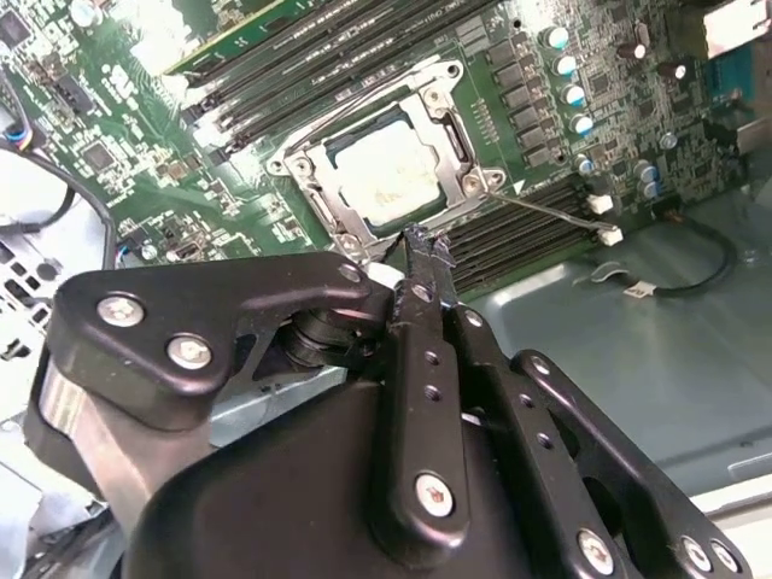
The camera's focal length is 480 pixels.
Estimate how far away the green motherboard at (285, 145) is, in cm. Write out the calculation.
Physical span ≈ 32.8 cm
Edge pixels: (41, 145), (715, 145)
Span in the image = 715 - 41 = 674 px
Depth = focal length · physical span / span in the image = 480 · 32.8 / 674 = 23.4 cm
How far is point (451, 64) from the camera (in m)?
0.21
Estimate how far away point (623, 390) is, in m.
0.19
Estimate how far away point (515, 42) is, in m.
0.21
